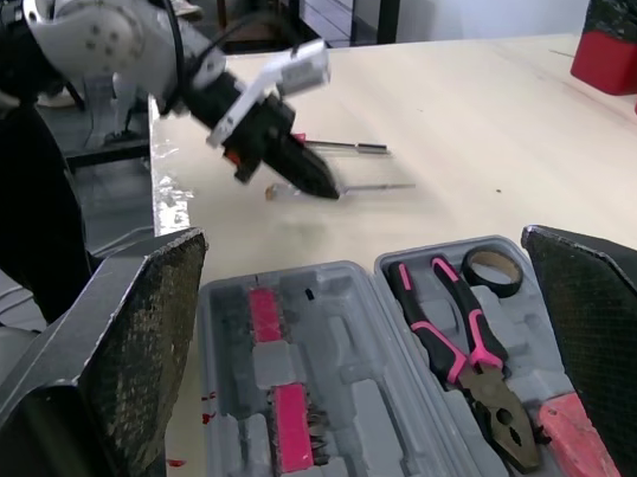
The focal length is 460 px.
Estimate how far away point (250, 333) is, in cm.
29.8
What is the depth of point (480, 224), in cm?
40.2
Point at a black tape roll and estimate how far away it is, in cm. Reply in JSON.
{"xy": [493, 258], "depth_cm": 34.6}
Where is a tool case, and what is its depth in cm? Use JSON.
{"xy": [404, 438], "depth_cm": 24.8}
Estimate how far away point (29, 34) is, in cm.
30.4
